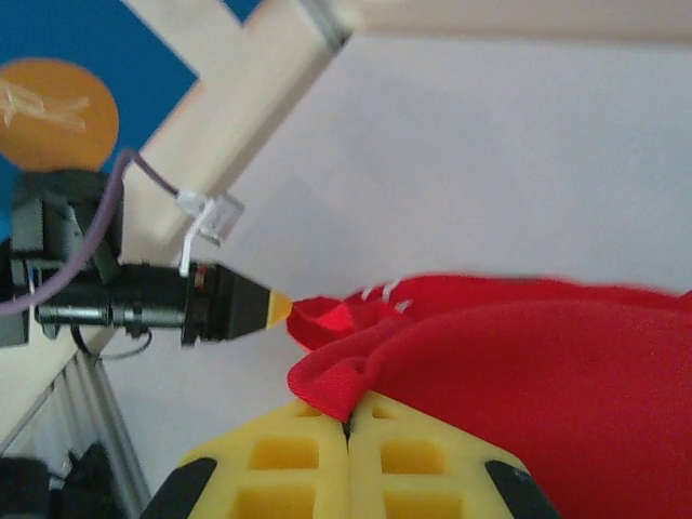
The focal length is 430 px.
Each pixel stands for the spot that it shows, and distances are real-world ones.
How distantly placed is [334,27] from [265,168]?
0.980 feet

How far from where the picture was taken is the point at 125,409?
0.589 metres

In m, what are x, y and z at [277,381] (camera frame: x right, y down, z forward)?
(-0.074, 0.134, 0.469)

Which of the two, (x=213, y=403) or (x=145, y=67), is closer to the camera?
(x=213, y=403)

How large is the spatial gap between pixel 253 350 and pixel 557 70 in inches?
18.53

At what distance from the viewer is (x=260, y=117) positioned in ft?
2.508

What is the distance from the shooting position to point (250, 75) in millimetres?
725

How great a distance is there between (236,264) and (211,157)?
0.240 meters

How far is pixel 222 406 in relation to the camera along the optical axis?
0.495 metres

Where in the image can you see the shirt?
(541, 368)

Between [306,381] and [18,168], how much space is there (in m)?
0.675

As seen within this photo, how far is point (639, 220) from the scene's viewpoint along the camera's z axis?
347 millimetres

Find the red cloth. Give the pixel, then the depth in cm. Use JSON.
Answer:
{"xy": [348, 416], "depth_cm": 7.7}

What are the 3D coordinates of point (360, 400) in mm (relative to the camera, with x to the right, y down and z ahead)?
(3, 28, 84)

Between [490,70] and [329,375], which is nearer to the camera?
[329,375]

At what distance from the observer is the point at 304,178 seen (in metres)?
0.619

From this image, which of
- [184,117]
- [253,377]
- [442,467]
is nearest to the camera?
[442,467]

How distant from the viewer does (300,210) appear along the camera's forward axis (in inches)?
23.20

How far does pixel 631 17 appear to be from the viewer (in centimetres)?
41.1
